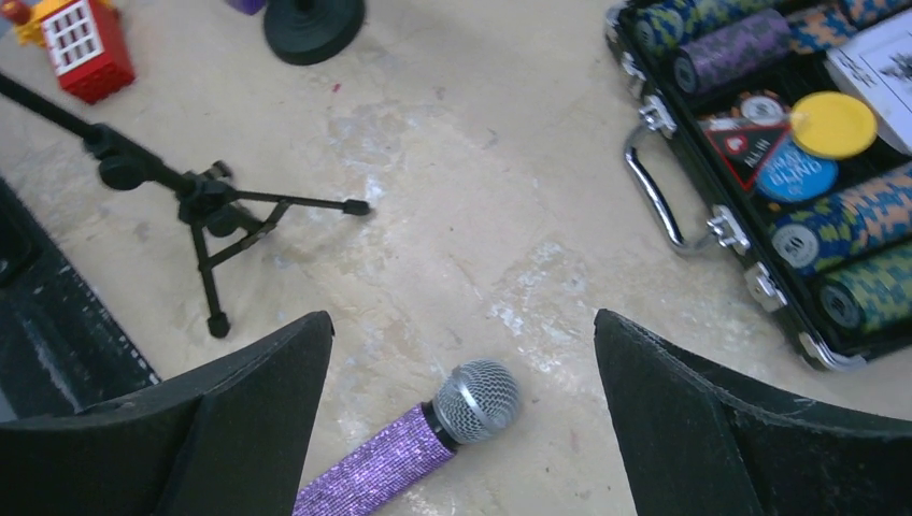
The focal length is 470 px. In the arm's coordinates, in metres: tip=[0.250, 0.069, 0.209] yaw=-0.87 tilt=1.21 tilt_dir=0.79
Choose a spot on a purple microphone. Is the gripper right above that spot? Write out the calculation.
Purple microphone: at (473, 409)
Where the gripper would land: (517, 399)
Error right in the picture ≈ -0.026 m
Error up in the picture ≈ -0.006 m
Picture right, in the arm's axes = (cos(yaw), sin(yaw)) = (cos(-0.87), sin(-0.87)) = (0.645, -0.764)
Picture up, in the arm's axes = (-sin(yaw), cos(yaw)) = (0.764, 0.645)
Move = error right × picture right + error up × picture up = -0.026 × (0.645, -0.764) + (-0.006) × (0.764, 0.645) = (-0.021, 0.016) m
Target = tip + move = (0.250, 0.069) + (-0.021, 0.016) = (0.229, 0.085) m
Length of the move = √((-0.021)² + 0.016²) = 0.026 m
Lined up (within 0.02 m)? 0.026 ≥ 0.02, so no
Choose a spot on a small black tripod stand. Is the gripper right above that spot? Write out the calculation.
Small black tripod stand: at (131, 167)
Where the gripper would land: (517, 399)
Error right in the picture ≈ -0.194 m
Error up in the picture ≈ 0.116 m
Picture right, in the arm's axes = (cos(yaw), sin(yaw)) = (cos(-0.87), sin(-0.87)) = (0.645, -0.764)
Picture up, in the arm's axes = (-sin(yaw), cos(yaw)) = (0.764, 0.645)
Move = error right × picture right + error up × picture up = -0.194 × (0.645, -0.764) + 0.116 × (0.764, 0.645) = (-0.037, 0.223) m
Target = tip + move = (0.250, 0.069) + (-0.037, 0.223) = (0.213, 0.292) m
Length of the move = √((-0.037)² + 0.223²) = 0.226 m
Lined up (within 0.02 m)? 0.226 ≥ 0.02, so no
